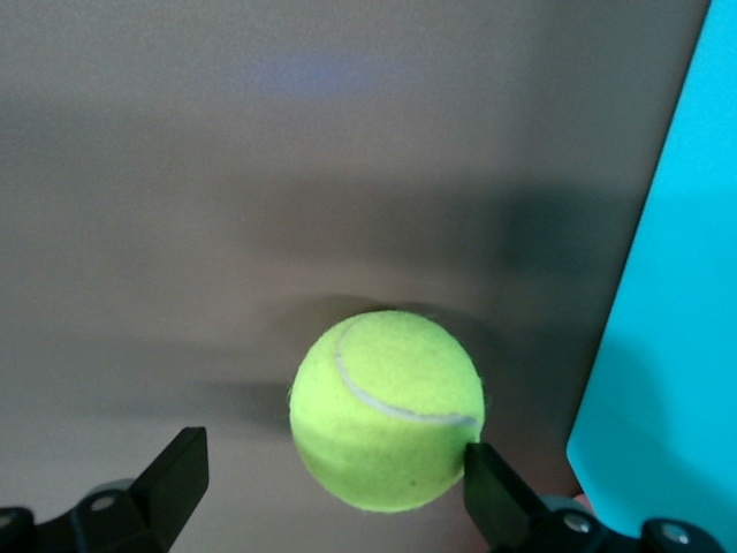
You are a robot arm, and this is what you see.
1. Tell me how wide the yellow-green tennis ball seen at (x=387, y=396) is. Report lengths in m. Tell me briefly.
To grasp the yellow-green tennis ball seen at (x=387, y=396), the gripper must open about 0.058 metres.
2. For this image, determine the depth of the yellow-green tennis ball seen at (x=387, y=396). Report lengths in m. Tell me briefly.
From the lens, the yellow-green tennis ball seen at (x=387, y=396) is about 0.132 metres away.
